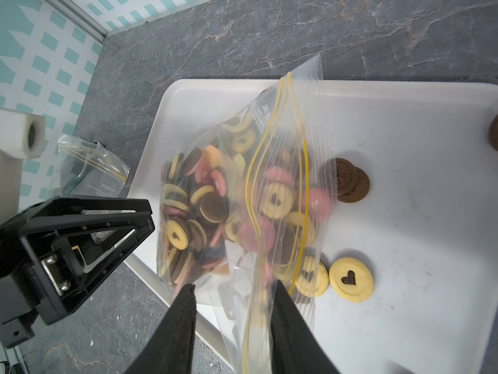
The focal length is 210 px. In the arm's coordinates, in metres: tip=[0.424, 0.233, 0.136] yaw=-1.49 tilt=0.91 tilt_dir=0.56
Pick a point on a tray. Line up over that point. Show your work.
Tray: at (430, 230)
Where the gripper would land: (230, 300)
Error right in the picture ≈ 0.100 m
Error up in the picture ≈ 0.035 m
Picture right, in the arm's axes = (cos(yaw), sin(yaw)) = (cos(-1.49), sin(-1.49)) = (0.081, -0.997)
Picture up, in the arm's axes = (-sin(yaw), cos(yaw)) = (0.997, 0.081)
Move = error right × picture right + error up × picture up = 0.100 × (0.081, -0.997) + 0.035 × (0.997, 0.081) = (0.043, -0.097) m
Goal = tip + move = (0.424, 0.233) + (0.043, -0.097) = (0.467, 0.136) m
Distance to move = √(0.043² + (-0.097)²) = 0.106 m
Lined up already (within 0.02 m)? 0.106 ≥ 0.02, so no
